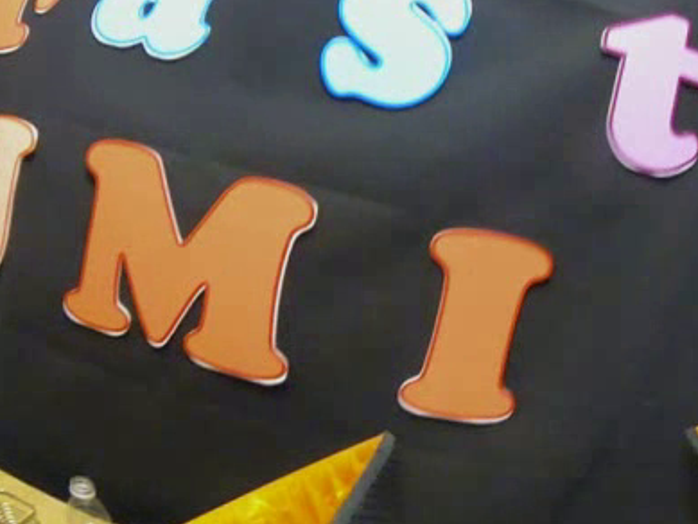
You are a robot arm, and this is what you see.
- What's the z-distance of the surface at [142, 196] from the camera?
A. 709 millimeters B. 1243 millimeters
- A
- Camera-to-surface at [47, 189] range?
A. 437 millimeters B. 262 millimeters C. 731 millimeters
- C
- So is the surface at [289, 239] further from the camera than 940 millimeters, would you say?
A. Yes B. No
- B
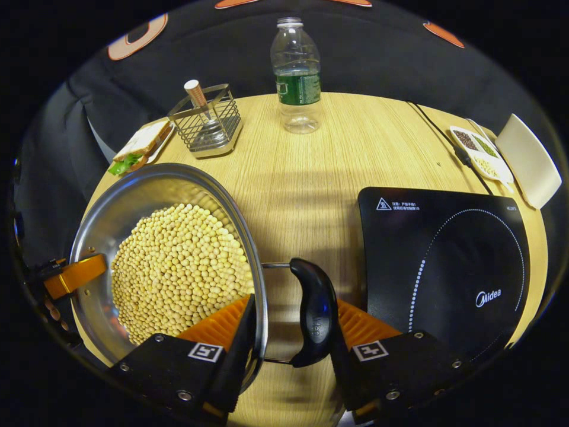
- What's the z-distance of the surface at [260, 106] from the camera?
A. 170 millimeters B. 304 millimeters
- B
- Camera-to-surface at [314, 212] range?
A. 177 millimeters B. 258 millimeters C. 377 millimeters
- A
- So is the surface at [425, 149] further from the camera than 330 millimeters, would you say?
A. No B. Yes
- A
